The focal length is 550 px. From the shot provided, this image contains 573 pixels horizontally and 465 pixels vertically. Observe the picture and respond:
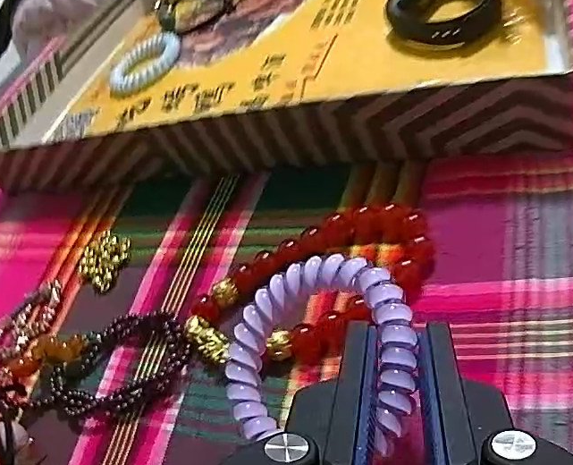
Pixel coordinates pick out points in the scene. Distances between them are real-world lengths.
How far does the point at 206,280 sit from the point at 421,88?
10.4 centimetres

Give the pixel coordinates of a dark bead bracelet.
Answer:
(129, 362)

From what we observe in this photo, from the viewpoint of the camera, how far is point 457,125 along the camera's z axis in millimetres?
187

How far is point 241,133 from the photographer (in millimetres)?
218

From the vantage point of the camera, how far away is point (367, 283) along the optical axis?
12.9 cm

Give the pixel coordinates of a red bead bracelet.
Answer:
(361, 237)

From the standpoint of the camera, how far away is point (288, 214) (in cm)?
21.4

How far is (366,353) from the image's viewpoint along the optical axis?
0.108 metres

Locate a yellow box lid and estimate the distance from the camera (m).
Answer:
(325,49), 0.280 m

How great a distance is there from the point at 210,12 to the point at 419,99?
0.817 ft

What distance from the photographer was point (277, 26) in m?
0.319

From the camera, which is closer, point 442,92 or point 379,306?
point 379,306

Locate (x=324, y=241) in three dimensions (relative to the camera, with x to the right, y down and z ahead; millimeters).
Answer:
(13, 3, 192)

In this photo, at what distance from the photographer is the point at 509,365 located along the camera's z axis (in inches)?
5.55

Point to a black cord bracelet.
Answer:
[196,9]

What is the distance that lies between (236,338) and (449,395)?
64 millimetres

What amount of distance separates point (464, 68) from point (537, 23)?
5.1 cm

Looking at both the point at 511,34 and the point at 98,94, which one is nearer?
the point at 511,34

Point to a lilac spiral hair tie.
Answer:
(298,294)

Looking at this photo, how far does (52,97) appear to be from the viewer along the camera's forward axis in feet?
1.165

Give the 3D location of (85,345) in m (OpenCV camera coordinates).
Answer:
(-0.079, 0.043, 0.201)

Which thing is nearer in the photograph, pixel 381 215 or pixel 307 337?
pixel 307 337

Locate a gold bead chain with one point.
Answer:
(104, 259)
